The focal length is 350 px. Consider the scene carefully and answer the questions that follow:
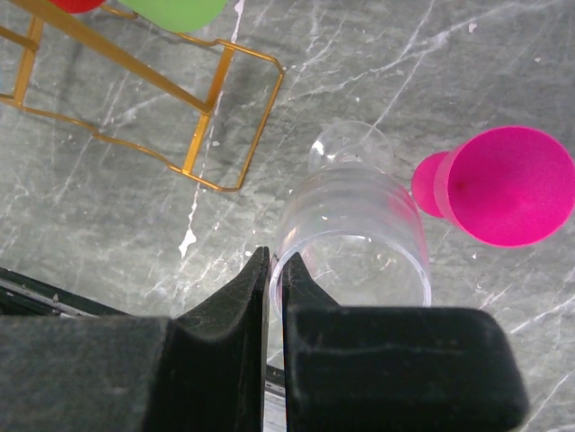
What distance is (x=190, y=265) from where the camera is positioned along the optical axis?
45.9cm

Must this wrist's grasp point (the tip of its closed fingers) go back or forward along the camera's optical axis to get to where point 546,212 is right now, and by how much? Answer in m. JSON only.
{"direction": "forward", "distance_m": 0.093}

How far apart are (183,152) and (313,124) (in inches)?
6.54

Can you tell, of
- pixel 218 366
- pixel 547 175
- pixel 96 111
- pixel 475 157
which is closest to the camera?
pixel 218 366

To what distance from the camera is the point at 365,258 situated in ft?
0.528

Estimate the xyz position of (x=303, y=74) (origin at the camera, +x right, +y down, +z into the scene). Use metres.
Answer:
(0.010, -0.162, 0.412)

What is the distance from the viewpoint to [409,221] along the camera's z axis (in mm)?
139

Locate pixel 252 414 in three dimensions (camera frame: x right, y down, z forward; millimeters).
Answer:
(-9, 43, 75)

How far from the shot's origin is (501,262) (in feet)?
1.308

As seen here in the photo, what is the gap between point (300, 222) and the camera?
13.5 cm

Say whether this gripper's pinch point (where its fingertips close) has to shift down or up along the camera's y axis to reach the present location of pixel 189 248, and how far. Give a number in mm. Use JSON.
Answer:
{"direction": "down", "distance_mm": 29}

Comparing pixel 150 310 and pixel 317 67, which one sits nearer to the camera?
pixel 317 67

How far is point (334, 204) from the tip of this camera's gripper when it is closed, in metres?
0.031

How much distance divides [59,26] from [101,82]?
302 millimetres

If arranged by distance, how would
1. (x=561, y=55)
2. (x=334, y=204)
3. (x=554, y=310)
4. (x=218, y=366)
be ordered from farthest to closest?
(x=554, y=310), (x=561, y=55), (x=334, y=204), (x=218, y=366)

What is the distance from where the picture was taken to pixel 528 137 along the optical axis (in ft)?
0.787

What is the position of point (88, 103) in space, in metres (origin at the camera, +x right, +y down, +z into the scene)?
(-0.269, -0.143, 0.458)

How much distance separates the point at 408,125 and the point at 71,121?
16.95 inches

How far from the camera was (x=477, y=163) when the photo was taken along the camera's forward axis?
30.9 cm

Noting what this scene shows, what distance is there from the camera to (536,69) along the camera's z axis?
37.4cm

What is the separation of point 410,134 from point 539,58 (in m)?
0.153

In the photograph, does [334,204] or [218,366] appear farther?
[334,204]

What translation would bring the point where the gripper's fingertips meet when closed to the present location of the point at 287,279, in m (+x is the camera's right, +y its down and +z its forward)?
(0.001, 0.003, -0.042)

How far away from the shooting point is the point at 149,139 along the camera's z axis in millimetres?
449

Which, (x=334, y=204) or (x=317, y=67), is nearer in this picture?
(x=334, y=204)

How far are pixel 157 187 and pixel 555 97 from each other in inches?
18.58

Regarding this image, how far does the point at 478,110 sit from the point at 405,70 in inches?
3.59
